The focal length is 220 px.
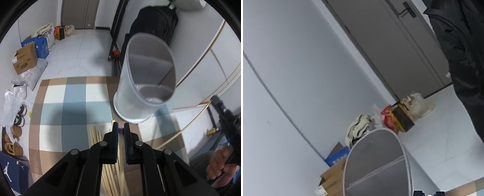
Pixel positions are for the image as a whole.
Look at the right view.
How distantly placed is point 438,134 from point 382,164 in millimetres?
1358

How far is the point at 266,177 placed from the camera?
44.27 inches

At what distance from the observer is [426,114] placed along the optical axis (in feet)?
6.622

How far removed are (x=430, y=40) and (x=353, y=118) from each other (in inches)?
46.78

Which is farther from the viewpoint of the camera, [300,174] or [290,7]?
[290,7]

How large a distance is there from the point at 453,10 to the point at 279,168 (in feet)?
4.036

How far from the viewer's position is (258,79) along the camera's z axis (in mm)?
1456

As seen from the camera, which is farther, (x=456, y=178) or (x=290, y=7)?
(x=290, y=7)

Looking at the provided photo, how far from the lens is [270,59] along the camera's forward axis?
1635 millimetres

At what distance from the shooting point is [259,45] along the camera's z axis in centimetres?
160.8

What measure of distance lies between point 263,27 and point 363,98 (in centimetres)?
127.7

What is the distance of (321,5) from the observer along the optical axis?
258.9cm

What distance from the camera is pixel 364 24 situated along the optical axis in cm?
253.5

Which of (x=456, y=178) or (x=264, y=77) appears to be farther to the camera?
(x=264, y=77)

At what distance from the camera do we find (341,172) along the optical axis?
1.167 m

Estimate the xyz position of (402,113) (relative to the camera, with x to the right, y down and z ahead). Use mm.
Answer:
(361, 142, 2013)

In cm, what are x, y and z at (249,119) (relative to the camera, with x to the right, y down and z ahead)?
(-72.5, 9.1, 124.8)
